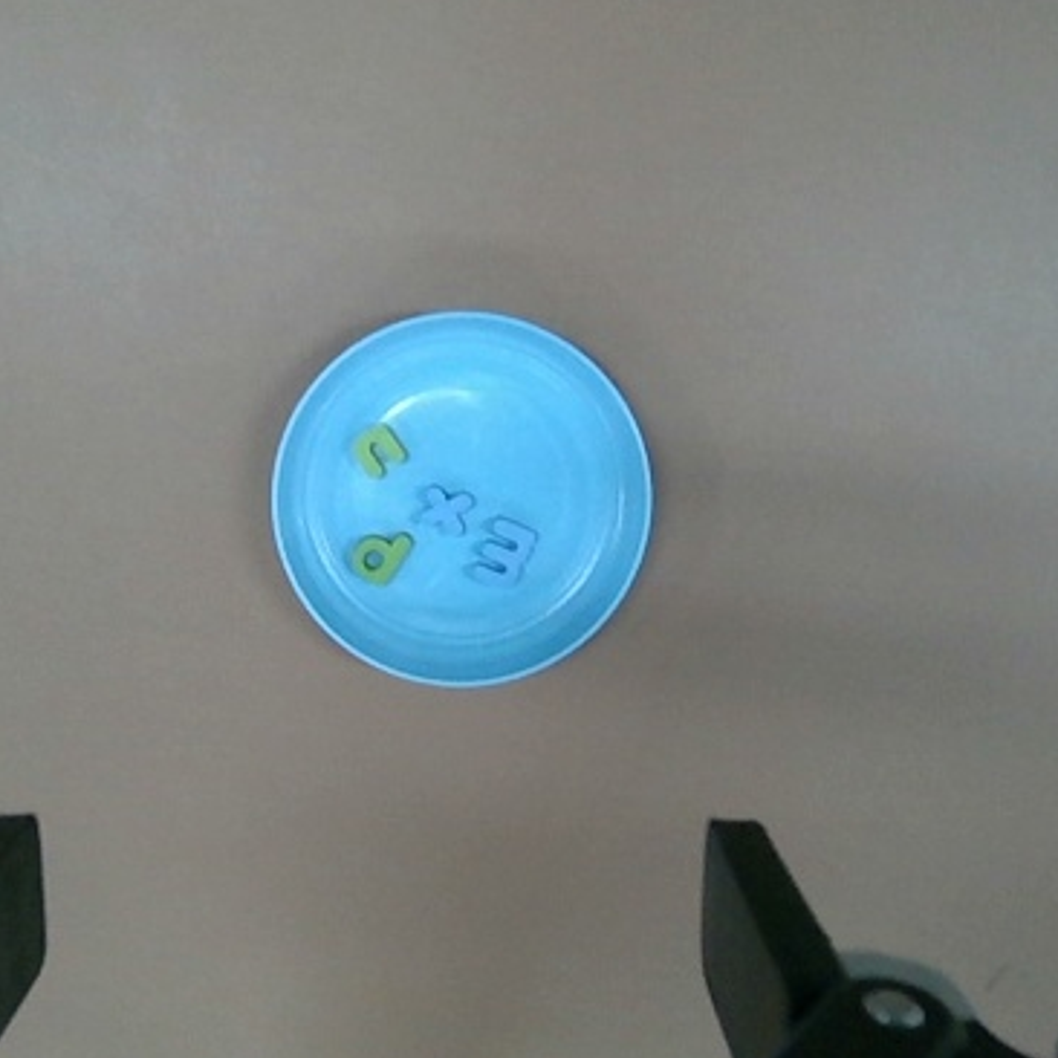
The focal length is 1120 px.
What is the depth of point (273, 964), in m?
0.65
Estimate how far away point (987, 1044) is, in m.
0.11
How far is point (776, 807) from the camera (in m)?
0.64
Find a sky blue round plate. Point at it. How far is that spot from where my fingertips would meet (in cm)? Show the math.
Where the fingertips would meet: at (372, 884), depth ≈ 16.4 cm
Sky blue round plate: at (585, 579), depth ≈ 61.0 cm
Forward = object depth − fingertip depth = 61.0 − 16.4 = 44.6 cm
Right of the fingertips ≈ 8.8 cm
Down from the fingertips ≈ 0.3 cm
Total distance = √(forward² + right² + down²) = √(44.6² + 8.8² + 0.3²) = 45.5 cm
